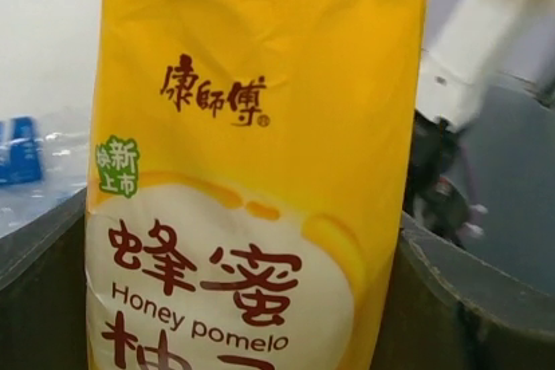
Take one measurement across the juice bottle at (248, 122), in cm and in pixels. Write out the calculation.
Actual size ~ 4.8 cm
Opposite edges: (92, 114), (411, 132)
Size in the image = sqrt((411 - 92)**2 + (132 - 114)**2) = 320 px
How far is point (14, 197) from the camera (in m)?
0.513
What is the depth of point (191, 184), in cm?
8.0
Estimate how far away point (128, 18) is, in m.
0.076
